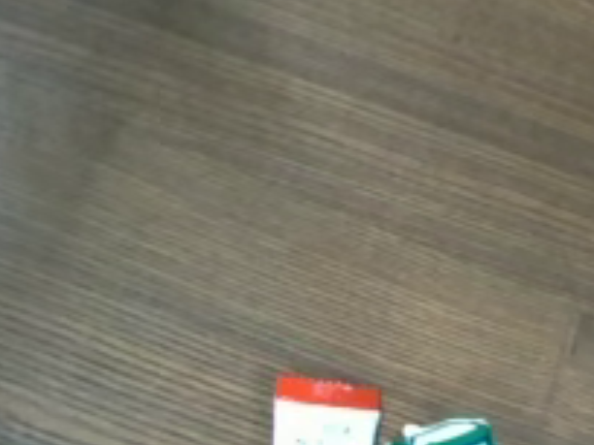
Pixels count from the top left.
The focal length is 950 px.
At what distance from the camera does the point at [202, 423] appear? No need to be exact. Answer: roughly 29 cm
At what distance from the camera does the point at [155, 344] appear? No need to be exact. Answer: roughly 29 cm
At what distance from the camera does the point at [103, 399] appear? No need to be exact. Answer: roughly 29 cm
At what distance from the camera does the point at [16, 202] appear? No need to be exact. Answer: roughly 30 cm
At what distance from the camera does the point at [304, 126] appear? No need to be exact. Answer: roughly 32 cm
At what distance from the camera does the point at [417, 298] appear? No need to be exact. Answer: roughly 31 cm
